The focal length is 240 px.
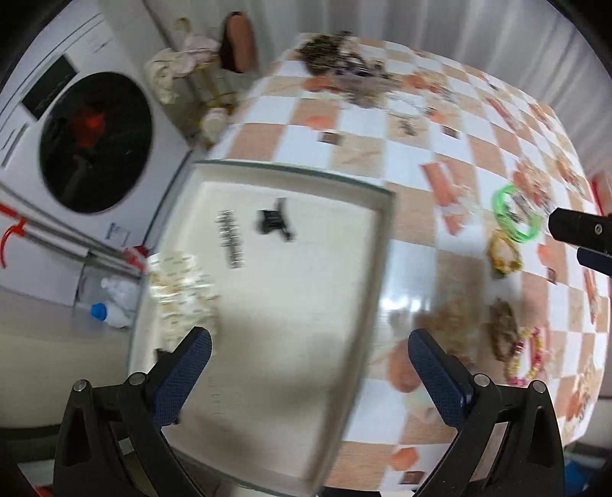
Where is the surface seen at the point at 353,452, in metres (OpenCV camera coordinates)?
(0.042, 0.179, 0.165)

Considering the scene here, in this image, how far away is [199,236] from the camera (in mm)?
228

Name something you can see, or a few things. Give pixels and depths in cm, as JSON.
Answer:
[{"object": "tabletop", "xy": [401, 125], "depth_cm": 25.9}, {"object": "shallow cream-white tray", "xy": [376, 191], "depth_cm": 19.8}]

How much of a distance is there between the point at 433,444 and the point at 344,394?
0.117 metres

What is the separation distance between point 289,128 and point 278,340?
9.67 inches

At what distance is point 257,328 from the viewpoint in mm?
198

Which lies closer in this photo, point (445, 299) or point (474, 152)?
point (445, 299)

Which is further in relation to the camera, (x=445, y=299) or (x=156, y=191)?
(x=156, y=191)

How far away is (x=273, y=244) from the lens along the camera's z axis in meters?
0.219

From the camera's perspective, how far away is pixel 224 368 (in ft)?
0.621

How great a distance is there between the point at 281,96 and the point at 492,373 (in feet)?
1.458

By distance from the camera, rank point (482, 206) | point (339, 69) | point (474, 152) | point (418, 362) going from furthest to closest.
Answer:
point (339, 69) → point (474, 152) → point (482, 206) → point (418, 362)

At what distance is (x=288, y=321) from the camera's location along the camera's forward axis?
19.9cm

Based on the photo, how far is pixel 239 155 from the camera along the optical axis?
25.7 cm

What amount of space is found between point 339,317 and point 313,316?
0.89 inches

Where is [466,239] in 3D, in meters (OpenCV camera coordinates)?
(0.169, -0.024, 0.212)

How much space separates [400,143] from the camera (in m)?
0.250

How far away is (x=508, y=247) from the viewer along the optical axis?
0.204m
